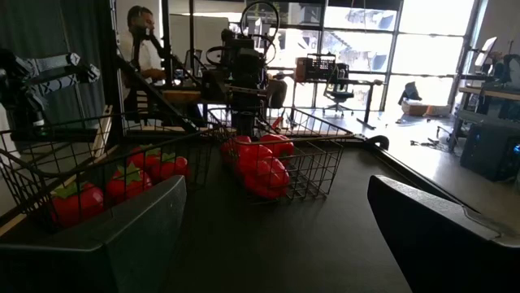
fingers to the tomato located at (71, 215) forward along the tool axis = 19.6cm
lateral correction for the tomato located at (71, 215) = left
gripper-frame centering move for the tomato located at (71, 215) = 26.0cm to the left; 15.5cm down
